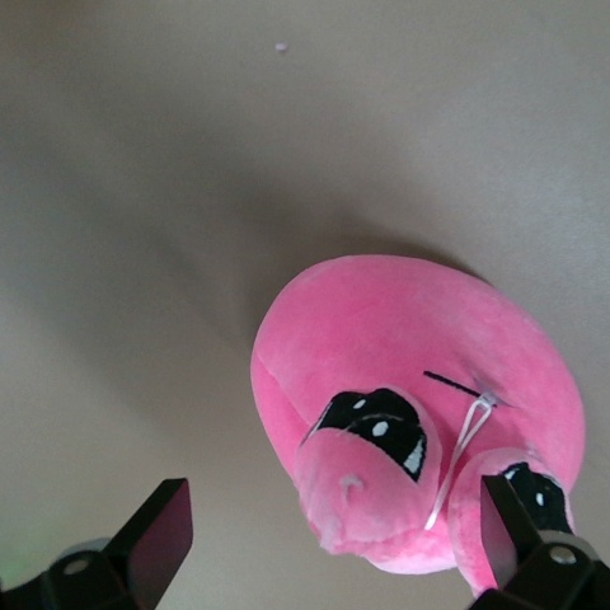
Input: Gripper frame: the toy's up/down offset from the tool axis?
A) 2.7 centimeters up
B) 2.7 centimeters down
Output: A
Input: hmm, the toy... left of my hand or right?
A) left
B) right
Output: B
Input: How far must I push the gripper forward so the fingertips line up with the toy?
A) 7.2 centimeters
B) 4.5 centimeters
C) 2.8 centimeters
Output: C
